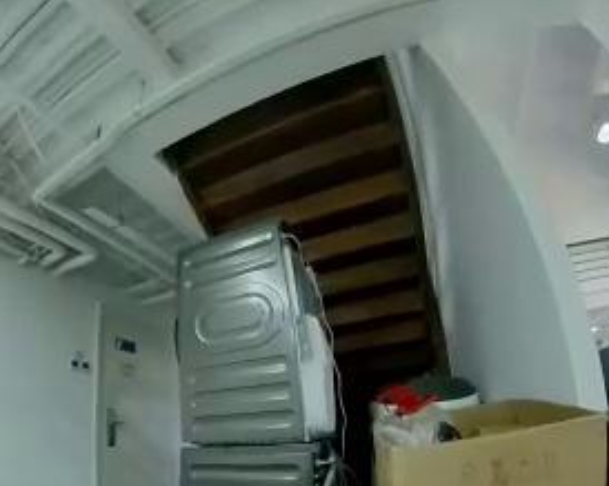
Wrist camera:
- depth to the spot at (183, 87): 151 cm
- the spot at (136, 291) z distance from camera: 302 cm
- the spot at (134, 218) depth value: 250 cm
- the spot at (52, 129) distance from lens: 164 cm
- range the spot at (425, 460) to the spot at (183, 87): 167 cm
- sensor-to-spot at (23, 329) distance: 173 cm
- more distant: the spot at (261, 267) or the spot at (425, 460): the spot at (261, 267)
